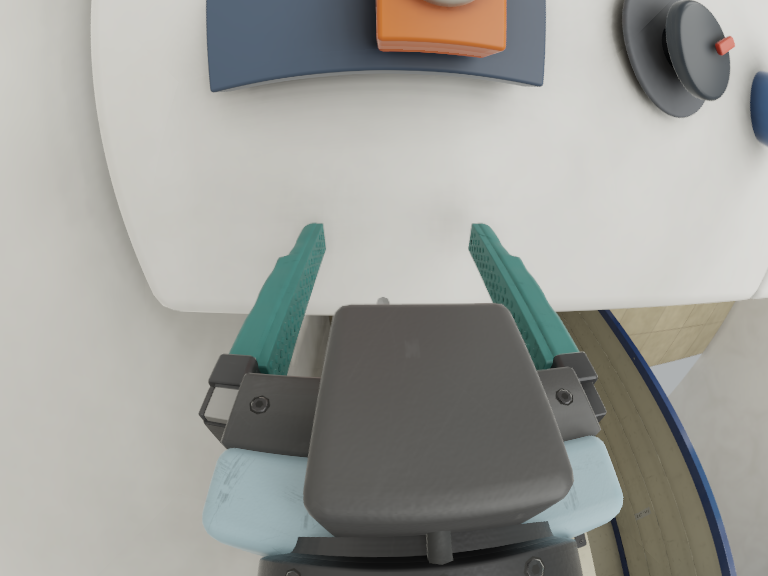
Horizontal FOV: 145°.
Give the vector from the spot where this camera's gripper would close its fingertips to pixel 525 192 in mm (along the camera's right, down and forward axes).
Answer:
(82, -32, 6)

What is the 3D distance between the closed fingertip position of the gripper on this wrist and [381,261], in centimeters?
4.0

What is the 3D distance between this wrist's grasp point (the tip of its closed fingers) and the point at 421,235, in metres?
0.031

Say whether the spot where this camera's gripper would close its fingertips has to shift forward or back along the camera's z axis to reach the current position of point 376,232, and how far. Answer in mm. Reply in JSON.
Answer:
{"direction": "forward", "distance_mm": 25}

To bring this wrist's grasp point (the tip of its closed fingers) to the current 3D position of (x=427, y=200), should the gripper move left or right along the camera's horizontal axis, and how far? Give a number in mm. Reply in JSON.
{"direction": "right", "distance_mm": 19}

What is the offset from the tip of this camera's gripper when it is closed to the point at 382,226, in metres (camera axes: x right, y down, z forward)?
(-0.009, -0.010, 0.023)

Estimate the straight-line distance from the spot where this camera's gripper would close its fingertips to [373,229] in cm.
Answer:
2.9

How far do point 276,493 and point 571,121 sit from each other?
0.710ft

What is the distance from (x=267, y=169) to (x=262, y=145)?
15mm

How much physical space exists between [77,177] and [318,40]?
264 mm

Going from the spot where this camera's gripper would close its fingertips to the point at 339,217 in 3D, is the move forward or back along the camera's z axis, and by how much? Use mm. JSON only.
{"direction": "forward", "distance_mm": 19}

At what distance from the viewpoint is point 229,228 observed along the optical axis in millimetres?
187

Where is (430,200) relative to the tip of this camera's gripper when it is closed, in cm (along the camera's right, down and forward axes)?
(2.1, -2.4, 1.2)

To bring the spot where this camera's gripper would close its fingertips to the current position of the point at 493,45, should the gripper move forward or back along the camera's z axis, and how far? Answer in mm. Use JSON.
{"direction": "back", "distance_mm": 92}

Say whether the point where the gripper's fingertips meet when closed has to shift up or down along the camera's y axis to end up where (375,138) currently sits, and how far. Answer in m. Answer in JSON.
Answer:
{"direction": "up", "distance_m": 0.055}

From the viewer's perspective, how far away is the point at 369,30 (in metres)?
0.097

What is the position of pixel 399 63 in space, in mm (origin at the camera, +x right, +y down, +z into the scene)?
(7, -97, 106)

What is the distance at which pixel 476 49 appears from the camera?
0.080m

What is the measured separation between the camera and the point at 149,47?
0.107 m

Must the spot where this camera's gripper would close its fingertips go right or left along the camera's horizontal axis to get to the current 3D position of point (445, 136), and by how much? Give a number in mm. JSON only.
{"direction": "right", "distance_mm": 27}
